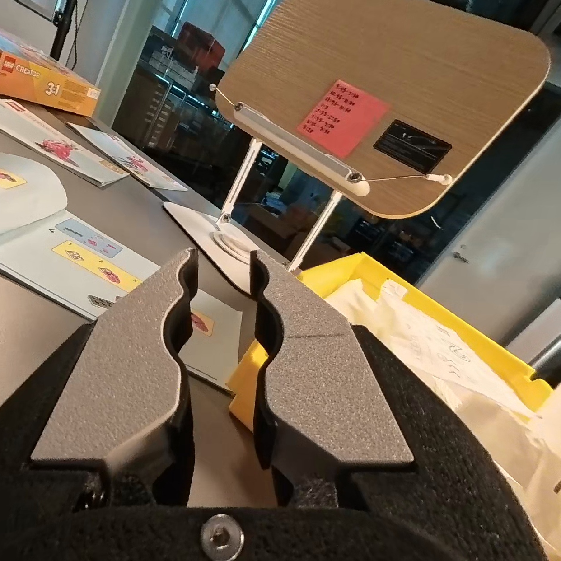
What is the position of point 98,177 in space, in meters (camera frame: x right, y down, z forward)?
(-0.241, -0.133, 0.443)

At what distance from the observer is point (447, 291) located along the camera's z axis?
395.9 cm

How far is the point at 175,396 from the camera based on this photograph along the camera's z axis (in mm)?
72

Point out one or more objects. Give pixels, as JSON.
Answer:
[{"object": "wooden-topped stand", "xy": [213, 228]}]

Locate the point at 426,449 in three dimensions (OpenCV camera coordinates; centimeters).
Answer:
(2.5, 3.1, 7.0)

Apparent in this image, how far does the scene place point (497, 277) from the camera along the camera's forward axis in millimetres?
3823

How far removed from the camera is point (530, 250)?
12.197ft

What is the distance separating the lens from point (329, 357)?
88 mm

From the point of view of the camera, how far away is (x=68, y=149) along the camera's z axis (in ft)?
1.530

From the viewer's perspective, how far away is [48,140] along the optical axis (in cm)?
44.9

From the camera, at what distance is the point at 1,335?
169 millimetres
